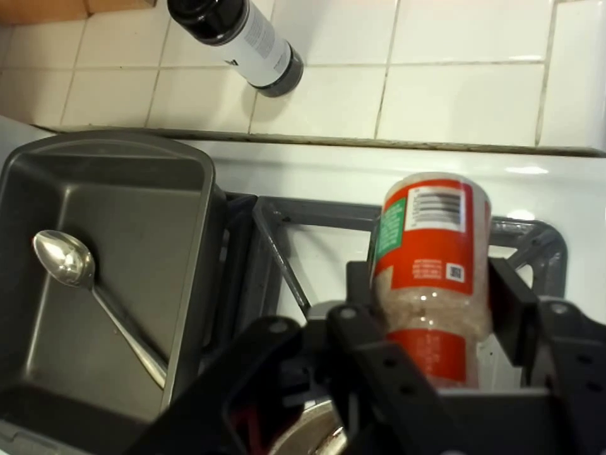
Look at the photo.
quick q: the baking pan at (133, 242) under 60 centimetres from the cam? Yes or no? Yes.
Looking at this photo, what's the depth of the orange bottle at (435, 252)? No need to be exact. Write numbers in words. Fourteen centimetres.
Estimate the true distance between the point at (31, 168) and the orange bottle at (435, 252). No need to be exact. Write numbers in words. Thirty-nine centimetres.
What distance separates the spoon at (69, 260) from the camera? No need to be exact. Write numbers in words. Forty-one centimetres.
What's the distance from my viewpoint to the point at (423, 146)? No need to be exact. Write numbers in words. Thirty-three centimetres.
